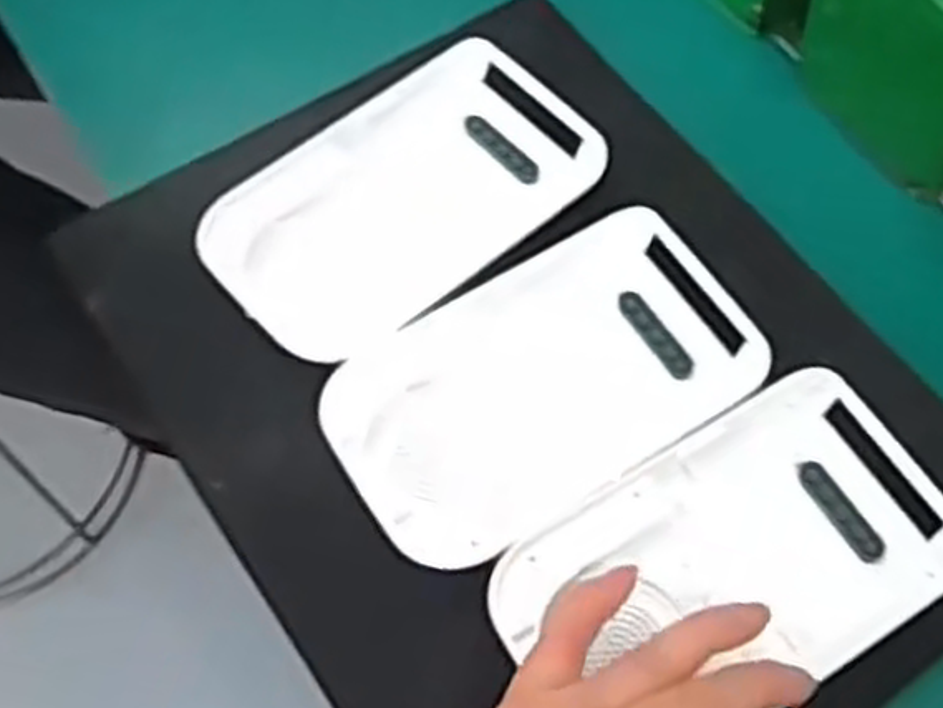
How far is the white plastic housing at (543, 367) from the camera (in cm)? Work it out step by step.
Edge pixels: (356, 494), (716, 276)
Real size ≈ 16.0 cm
Size in pixels = √((716 − 356)² + (494 − 276)²) = 421 px
Focal length ≈ 1220 px
Distance from the camera = focal length × real size ÷ size in pixels = 1220 × 16.0 ÷ 421 = 46.4 cm
